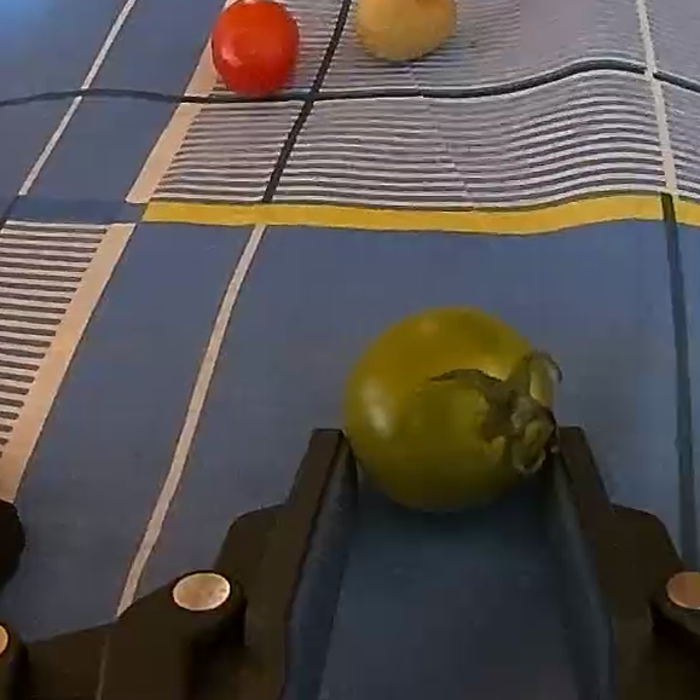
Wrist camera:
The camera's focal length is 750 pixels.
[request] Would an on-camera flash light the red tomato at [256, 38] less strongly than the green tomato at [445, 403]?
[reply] yes
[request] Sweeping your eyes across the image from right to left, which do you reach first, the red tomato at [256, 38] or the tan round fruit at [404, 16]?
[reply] the tan round fruit
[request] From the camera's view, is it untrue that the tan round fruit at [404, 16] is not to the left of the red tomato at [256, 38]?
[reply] no
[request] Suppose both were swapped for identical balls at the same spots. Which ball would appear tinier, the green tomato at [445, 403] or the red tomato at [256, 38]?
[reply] the red tomato
